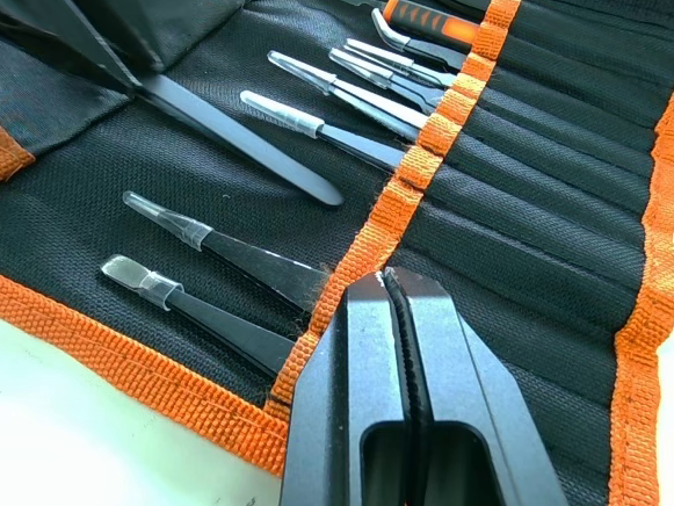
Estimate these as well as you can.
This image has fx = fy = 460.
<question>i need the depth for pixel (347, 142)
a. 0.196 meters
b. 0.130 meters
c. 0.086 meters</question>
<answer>b</answer>
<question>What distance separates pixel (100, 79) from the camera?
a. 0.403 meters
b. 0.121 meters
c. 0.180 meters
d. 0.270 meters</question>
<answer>b</answer>
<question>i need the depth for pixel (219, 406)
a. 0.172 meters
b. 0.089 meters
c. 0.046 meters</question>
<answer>b</answer>
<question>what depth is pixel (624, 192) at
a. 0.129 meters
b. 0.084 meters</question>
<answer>a</answer>
